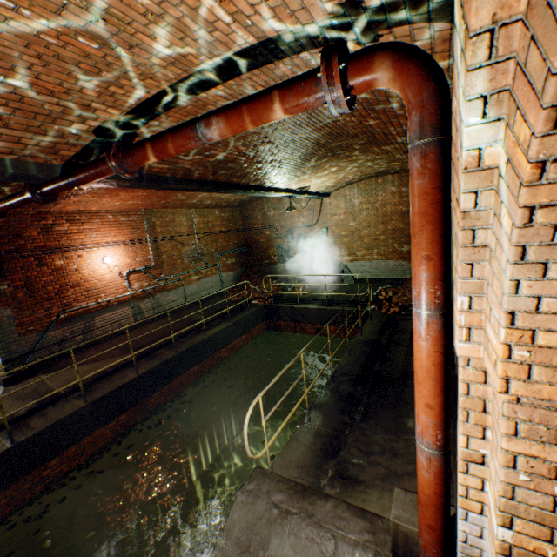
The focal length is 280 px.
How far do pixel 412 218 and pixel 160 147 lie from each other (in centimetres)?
224

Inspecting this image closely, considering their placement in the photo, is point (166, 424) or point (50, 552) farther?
point (166, 424)

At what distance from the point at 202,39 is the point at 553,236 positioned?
2458mm

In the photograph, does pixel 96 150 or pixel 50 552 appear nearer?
pixel 96 150

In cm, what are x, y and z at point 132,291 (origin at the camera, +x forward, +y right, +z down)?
(948, -496, 43)

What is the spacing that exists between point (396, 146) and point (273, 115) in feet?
15.6

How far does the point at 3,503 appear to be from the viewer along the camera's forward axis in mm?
5020

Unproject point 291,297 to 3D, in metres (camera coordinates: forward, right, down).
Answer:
(12.63, 0.57, 0.85)

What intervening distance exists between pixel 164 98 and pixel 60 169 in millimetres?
1794

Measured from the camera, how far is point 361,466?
3691 mm

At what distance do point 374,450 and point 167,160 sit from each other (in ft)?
17.2

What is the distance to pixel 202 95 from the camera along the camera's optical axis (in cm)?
288

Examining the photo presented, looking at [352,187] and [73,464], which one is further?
[352,187]

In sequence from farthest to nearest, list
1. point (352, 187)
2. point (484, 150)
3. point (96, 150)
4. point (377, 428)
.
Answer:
point (352, 187), point (377, 428), point (96, 150), point (484, 150)

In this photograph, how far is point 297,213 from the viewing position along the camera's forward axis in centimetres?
1302

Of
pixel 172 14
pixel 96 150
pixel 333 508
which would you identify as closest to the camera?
pixel 172 14

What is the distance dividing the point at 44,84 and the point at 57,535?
811 centimetres

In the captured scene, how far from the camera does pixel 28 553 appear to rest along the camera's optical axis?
17.4ft

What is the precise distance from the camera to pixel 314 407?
203 inches

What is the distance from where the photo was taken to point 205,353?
9.23 m

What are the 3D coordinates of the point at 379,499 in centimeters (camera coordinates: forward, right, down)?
(319, 115, 253)

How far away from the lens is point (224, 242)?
13523mm

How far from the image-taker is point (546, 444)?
130 cm
